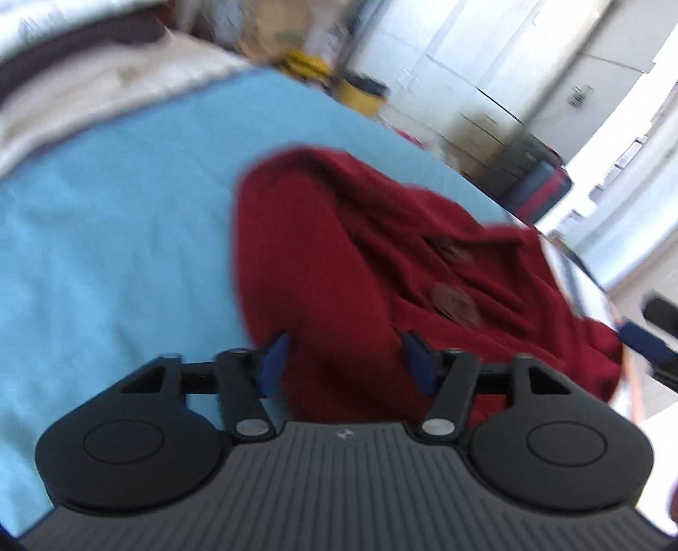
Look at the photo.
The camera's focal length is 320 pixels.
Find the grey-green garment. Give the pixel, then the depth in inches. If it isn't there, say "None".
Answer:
None
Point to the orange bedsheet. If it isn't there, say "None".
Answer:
None
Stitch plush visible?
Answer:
nope
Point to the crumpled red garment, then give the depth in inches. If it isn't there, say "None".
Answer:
(381, 263), 9.4 inches
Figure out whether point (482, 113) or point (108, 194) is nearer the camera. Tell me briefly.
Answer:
Of point (482, 113) and point (108, 194), the one nearer the lens is point (108, 194).
